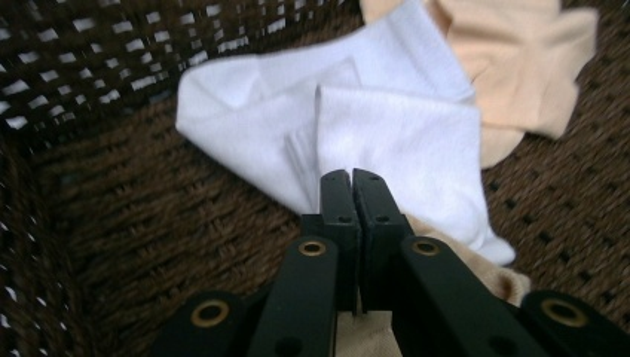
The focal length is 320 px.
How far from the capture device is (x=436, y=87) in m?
0.167

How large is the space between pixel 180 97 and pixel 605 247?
215mm

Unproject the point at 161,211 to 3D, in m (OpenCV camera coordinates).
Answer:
(-0.073, 0.016, 0.153)

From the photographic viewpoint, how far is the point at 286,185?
0.145 meters

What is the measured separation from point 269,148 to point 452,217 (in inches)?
3.29

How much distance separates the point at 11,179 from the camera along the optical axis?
0.430 feet

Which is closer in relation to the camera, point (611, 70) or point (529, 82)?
point (529, 82)

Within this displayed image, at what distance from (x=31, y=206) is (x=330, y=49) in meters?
0.162

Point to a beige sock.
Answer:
[372, 335]

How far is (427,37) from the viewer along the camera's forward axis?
17.5cm

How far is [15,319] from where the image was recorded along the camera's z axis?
0.319ft

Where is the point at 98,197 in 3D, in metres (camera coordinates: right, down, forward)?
(-0.104, 0.009, 0.154)

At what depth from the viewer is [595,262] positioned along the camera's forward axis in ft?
0.489

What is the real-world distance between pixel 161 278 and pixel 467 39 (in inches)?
7.78

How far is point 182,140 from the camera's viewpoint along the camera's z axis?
0.552 feet

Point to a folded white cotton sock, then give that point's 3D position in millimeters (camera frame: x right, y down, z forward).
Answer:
(387, 142), at (30, -15, 135)

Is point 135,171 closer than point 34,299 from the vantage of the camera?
No

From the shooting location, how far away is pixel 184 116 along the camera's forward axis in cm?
15.0

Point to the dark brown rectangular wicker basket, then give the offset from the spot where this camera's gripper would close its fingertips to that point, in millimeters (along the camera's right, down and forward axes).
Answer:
[135, 223], offset (-93, 14, 36)

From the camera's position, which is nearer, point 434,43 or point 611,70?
point 434,43
